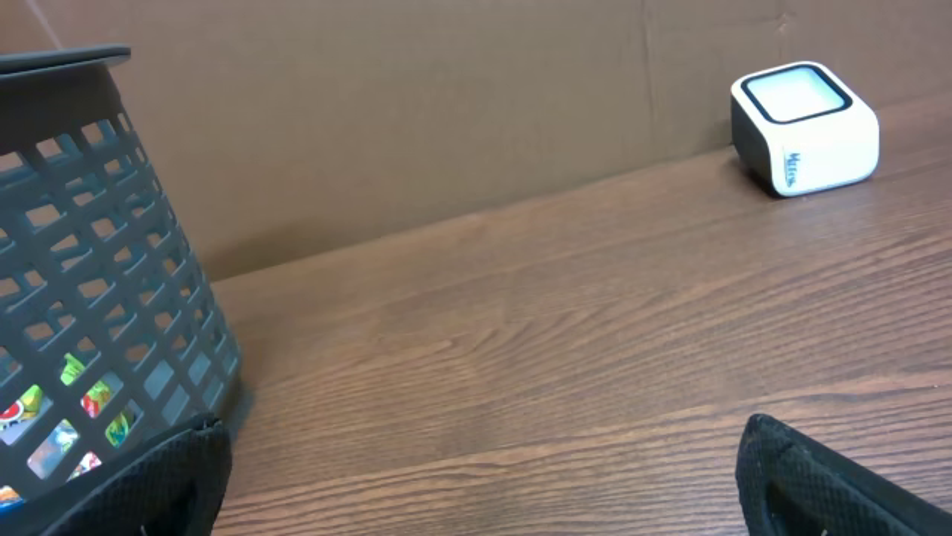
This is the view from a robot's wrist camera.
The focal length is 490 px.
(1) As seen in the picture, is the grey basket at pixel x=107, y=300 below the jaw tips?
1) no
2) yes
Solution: 1) no
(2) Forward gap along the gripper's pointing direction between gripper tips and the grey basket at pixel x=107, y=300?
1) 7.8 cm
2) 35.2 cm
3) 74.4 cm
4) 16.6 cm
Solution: 4) 16.6 cm
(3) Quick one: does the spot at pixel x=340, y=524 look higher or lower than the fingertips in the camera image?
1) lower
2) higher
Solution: 1) lower
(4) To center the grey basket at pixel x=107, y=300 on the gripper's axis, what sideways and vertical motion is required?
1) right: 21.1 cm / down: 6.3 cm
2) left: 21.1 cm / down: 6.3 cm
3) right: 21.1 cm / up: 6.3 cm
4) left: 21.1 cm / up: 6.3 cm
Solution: 2) left: 21.1 cm / down: 6.3 cm
